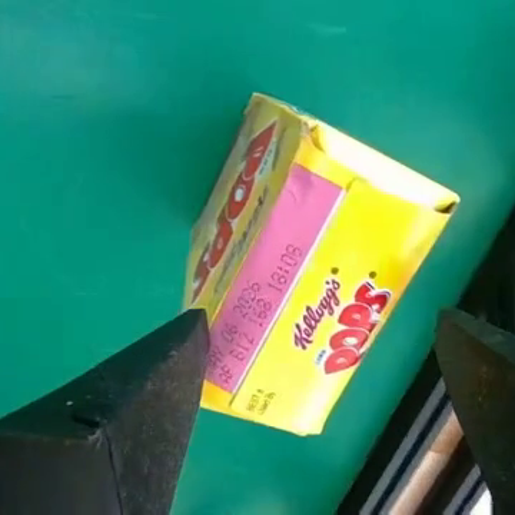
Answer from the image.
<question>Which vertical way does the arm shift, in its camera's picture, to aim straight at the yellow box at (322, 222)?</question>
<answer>up</answer>
